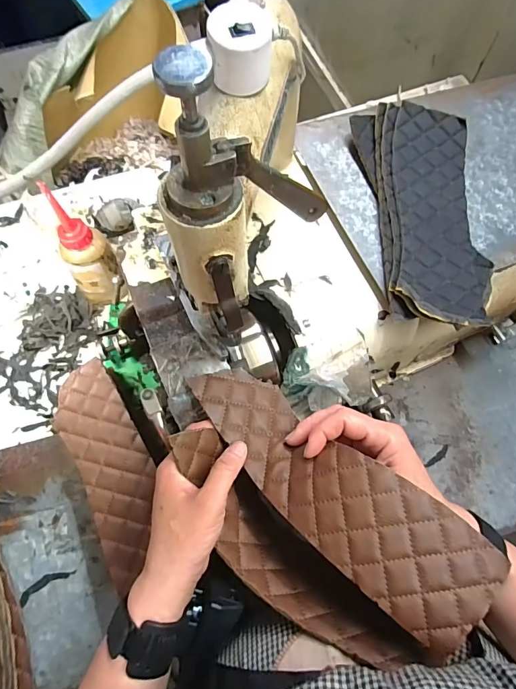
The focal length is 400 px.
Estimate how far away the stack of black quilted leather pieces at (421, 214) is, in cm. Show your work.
Edges: (400, 100), (443, 322)
Real span ≈ 22.5 cm
Span in pixels = √((443 − 400)² + (322 − 100)²) = 226 px
Depth = focal length × real span ÷ span in pixels = 400 × 22.5 ÷ 226 = 39.8 cm
